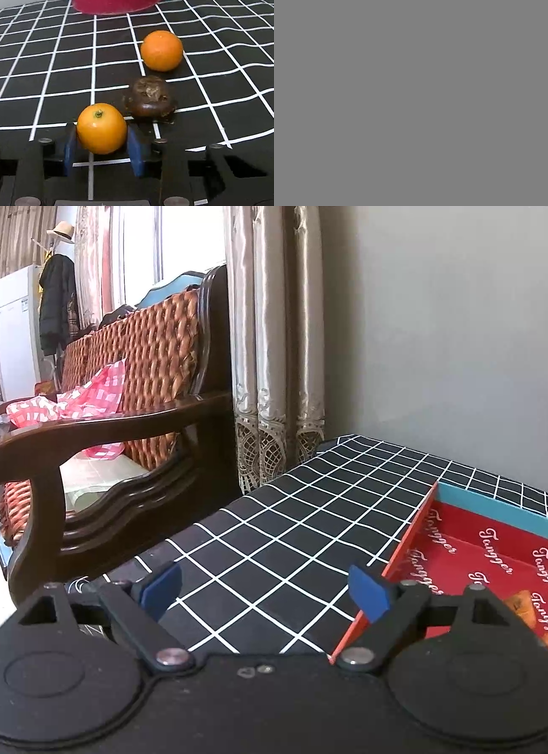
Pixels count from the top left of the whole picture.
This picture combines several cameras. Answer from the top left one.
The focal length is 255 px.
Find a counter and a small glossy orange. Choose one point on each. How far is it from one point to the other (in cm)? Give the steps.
Counter: pixel (255, 51), depth ≈ 22.6 cm
Small glossy orange: pixel (102, 128), depth ≈ 12.7 cm
Offset across the image ≈ 16.5 cm
Depth offset = 22.6 - 12.7 = 9.9 cm
Total distance = √(offset across the image² + depth offset²) = √(16.5² + 9.9²) = 19.2 cm
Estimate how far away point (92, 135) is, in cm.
12.7
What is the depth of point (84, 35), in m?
0.307
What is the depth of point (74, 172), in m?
0.149
